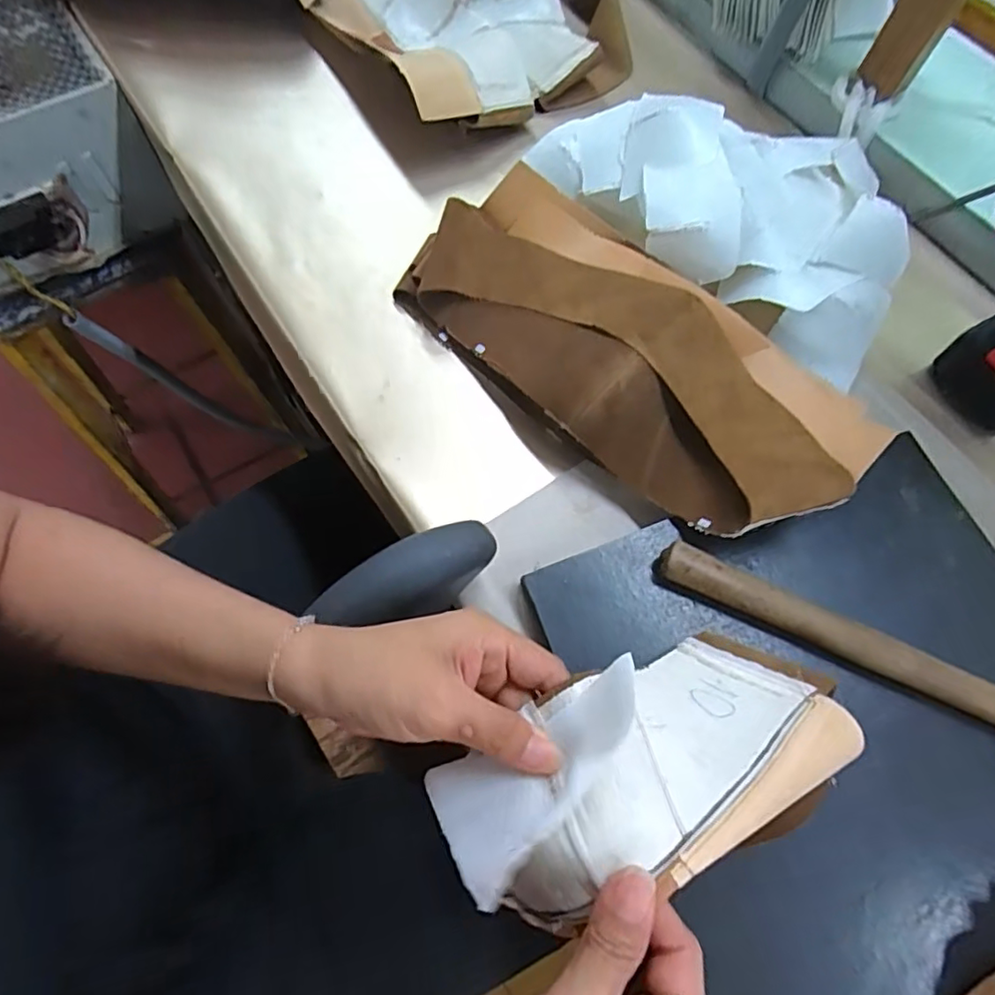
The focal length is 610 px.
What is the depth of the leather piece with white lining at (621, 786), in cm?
28.3
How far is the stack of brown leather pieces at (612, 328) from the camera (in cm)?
43.6
